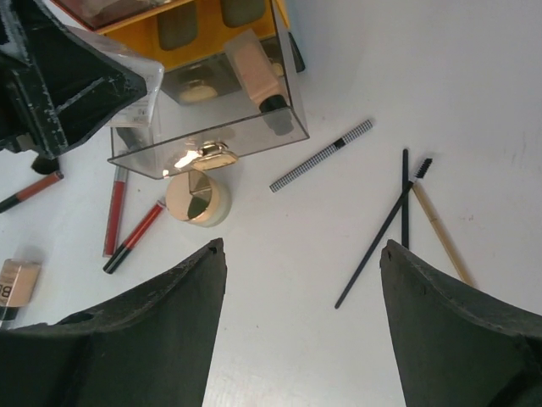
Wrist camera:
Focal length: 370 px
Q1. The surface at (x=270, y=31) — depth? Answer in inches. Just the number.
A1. 14.3

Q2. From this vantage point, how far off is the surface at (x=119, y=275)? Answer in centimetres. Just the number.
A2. 45.3

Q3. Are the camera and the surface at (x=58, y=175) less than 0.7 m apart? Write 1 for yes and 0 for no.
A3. 1

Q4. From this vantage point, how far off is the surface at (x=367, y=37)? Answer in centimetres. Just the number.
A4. 41.2

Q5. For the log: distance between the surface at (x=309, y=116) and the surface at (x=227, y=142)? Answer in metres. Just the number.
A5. 0.141

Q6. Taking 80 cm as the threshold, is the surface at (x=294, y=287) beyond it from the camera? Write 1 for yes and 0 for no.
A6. 0

